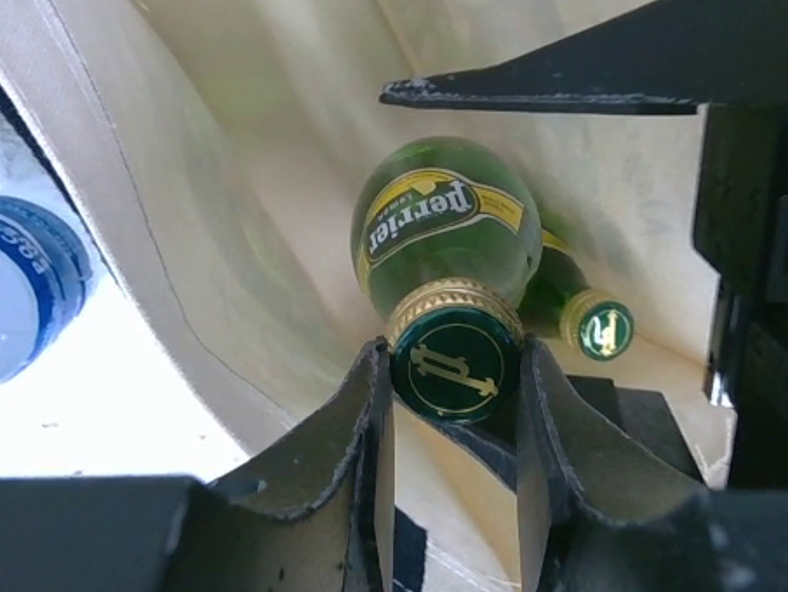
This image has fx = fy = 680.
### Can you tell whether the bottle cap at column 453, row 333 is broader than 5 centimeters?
no

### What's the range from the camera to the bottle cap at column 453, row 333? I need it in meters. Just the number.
0.130

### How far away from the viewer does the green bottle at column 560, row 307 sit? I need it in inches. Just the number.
11.2

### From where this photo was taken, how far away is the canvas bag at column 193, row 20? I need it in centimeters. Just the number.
36.2

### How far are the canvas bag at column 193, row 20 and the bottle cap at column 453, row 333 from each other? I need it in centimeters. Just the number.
30.9

